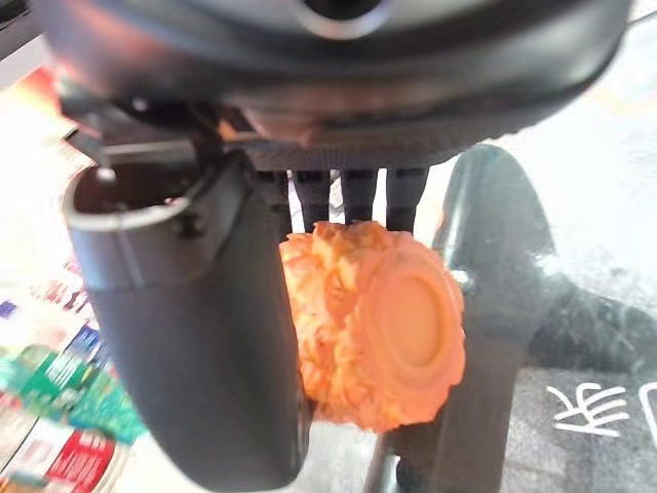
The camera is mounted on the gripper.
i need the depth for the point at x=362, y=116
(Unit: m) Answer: about 0.051 m
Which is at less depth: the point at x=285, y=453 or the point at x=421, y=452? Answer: the point at x=285, y=453
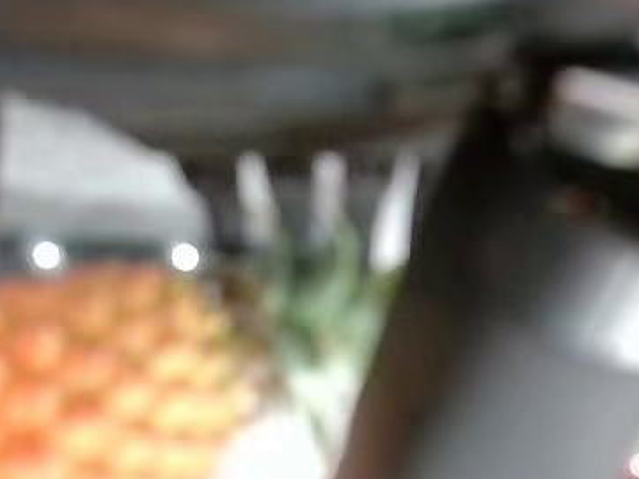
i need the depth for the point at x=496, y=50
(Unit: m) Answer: about 0.055 m
